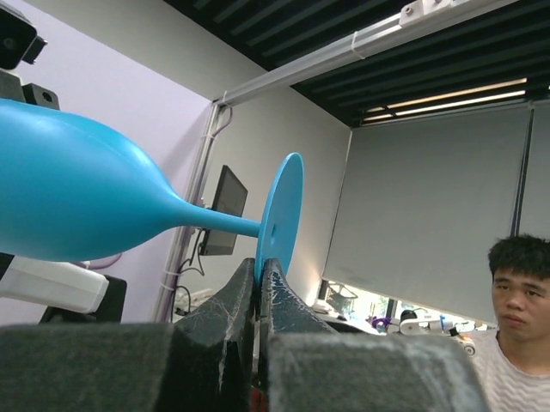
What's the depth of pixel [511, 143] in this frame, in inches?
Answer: About 94.6 inches.
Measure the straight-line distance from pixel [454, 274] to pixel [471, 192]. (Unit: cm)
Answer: About 63.8 centimetres.
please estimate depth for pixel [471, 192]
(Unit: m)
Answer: About 2.541 metres.
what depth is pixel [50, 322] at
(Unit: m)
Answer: About 0.476 metres.
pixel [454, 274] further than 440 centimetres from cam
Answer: Nope.
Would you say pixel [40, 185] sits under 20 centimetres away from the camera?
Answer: Yep.
